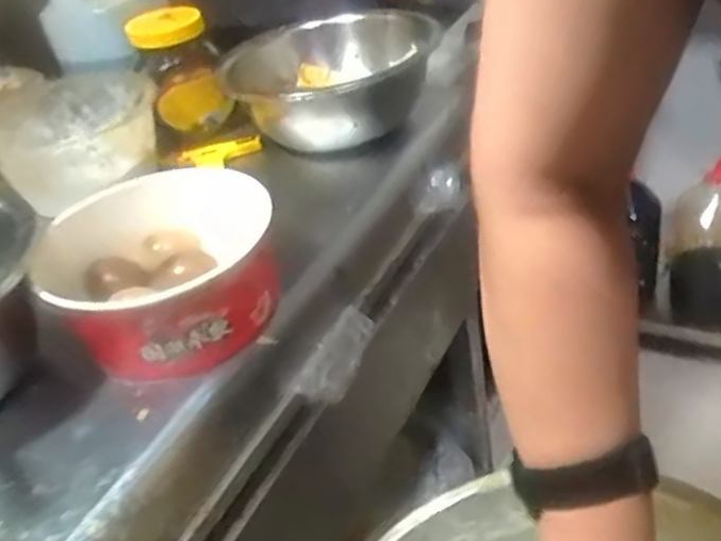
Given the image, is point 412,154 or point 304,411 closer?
point 304,411

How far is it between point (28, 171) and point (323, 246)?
0.842ft

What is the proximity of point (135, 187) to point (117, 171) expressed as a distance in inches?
4.53

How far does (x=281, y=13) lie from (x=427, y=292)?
2.290 ft

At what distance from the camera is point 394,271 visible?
2.122 ft

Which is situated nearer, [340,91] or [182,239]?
[182,239]

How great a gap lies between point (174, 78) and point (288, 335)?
0.341 metres

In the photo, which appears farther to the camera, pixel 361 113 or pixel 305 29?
pixel 305 29

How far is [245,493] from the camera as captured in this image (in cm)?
50.6

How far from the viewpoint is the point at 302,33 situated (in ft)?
2.655

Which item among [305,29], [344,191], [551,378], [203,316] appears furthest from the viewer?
[305,29]

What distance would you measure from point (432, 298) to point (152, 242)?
28.2 centimetres

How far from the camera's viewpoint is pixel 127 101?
2.574 feet

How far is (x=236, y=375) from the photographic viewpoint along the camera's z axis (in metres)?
0.507

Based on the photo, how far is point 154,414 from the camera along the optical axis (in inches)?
18.90

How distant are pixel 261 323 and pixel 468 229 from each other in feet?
1.131

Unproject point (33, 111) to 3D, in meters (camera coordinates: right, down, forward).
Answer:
(-0.317, -0.155, 0.758)

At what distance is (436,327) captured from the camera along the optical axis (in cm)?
75.1

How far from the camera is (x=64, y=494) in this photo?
1.438 ft

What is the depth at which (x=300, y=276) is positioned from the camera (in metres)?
0.575

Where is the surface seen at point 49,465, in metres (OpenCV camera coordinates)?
(-0.183, 0.116, 0.461)

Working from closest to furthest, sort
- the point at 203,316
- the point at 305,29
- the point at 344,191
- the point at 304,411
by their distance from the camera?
1. the point at 203,316
2. the point at 304,411
3. the point at 344,191
4. the point at 305,29

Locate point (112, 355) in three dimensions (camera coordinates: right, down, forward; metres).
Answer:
(-0.165, 0.057, 0.515)
